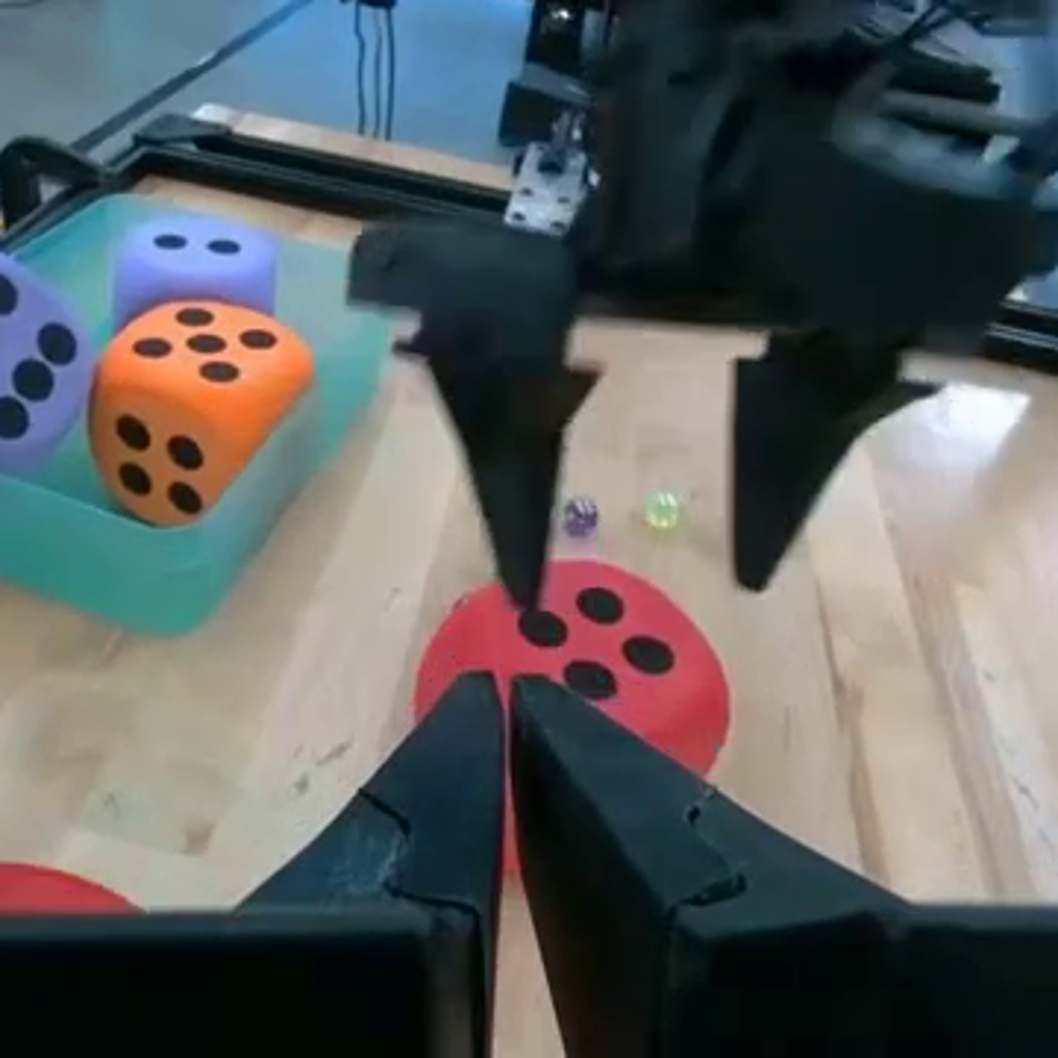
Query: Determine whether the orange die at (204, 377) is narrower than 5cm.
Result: no
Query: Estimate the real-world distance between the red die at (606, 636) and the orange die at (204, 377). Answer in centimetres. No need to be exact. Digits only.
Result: 19
